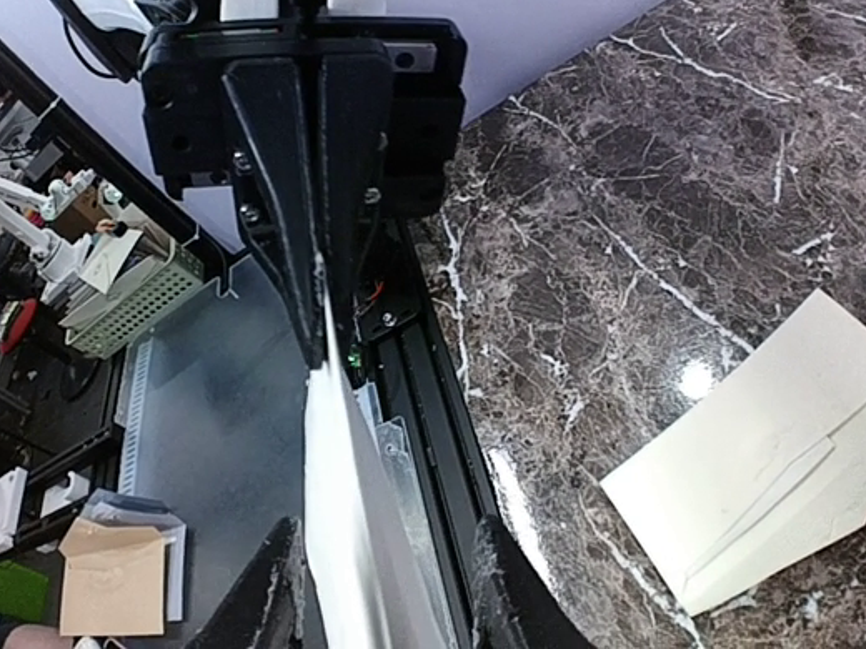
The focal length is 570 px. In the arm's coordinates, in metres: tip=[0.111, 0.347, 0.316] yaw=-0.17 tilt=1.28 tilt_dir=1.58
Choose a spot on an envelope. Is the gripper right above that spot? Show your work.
Envelope: pixel (776, 465)
Spot straight below the gripper: (644, 629)
Gap right in the picture ≈ 0.109 m
Gap up in the picture ≈ 0.079 m
Picture right, in the arm's axes = (cos(yaw), sin(yaw)) = (cos(-0.17), sin(-0.17)) = (0.986, -0.169)
Picture up, in the arm's axes = (-sin(yaw), cos(yaw)) = (0.169, 0.986)
Move = gap right × picture right + gap up × picture up = 0.109 × (0.986, -0.169) + 0.079 × (0.169, 0.986) = (0.121, 0.059) m
New position = tip + move = (0.111, 0.347) + (0.121, 0.059) = (0.232, 0.406) m
Distance to move = √(0.121² + 0.059²) = 0.135 m
Lined up (within 0.02 m)? 0.135 ≥ 0.02, so no
